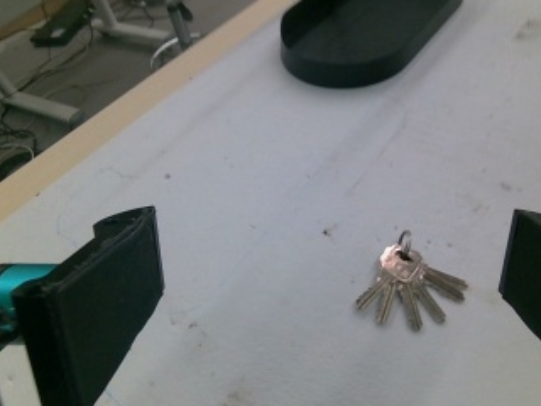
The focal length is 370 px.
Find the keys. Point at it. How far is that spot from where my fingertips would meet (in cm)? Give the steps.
Where the fingertips would meet: pixel (325, 227), depth ≈ 11.4 cm
Keys: pixel (409, 285), depth ≈ 24.9 cm
Forward = object depth − fingertip depth = 24.9 − 11.4 = 13.5 cm
Right of the fingertips ≈ 6.9 cm
Down from the fingertips ≈ 4.8 cm
Straight-line distance = √(forward² + right² + down²) = √(13.5² + 6.9² + 4.8²) = 15.9 cm
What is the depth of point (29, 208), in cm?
32.8
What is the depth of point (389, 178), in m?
0.308
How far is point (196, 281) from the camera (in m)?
0.268
